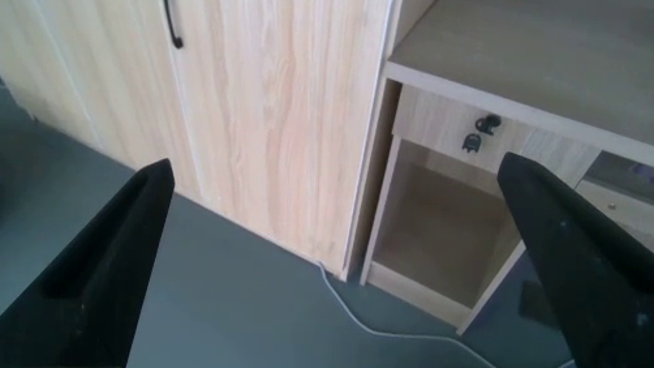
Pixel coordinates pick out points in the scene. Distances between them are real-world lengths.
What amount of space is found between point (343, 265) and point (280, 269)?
0.582 feet

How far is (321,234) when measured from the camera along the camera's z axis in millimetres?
920

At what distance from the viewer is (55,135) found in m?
1.24

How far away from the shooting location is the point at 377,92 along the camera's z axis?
63.6 centimetres

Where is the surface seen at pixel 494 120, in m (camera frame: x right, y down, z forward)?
(0.220, -0.083, 0.588)

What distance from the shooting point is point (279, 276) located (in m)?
1.04

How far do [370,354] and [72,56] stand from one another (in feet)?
3.09

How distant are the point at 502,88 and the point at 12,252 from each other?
114.1 cm

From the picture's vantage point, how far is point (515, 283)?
1069 mm

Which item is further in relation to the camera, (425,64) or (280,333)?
(280,333)

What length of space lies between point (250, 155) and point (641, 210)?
63.1 cm

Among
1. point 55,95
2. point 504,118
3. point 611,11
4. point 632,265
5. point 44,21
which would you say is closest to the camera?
point 632,265

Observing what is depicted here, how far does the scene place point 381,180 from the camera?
837 millimetres

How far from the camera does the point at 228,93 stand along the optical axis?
766mm

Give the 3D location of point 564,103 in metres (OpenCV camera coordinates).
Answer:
(0.296, -0.100, 0.562)

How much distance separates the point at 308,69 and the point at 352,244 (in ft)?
1.31

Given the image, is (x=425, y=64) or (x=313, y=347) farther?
(x=313, y=347)

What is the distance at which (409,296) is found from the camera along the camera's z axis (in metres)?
1.00

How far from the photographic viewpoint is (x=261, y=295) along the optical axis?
100.9cm

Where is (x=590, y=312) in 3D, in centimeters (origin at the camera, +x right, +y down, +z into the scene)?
(5.5, 2.7, 9.3)

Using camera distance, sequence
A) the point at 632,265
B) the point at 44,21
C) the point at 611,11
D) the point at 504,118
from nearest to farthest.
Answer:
the point at 632,265 < the point at 504,118 < the point at 611,11 < the point at 44,21

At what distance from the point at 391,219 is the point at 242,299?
395mm

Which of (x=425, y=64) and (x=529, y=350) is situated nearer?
(x=425, y=64)
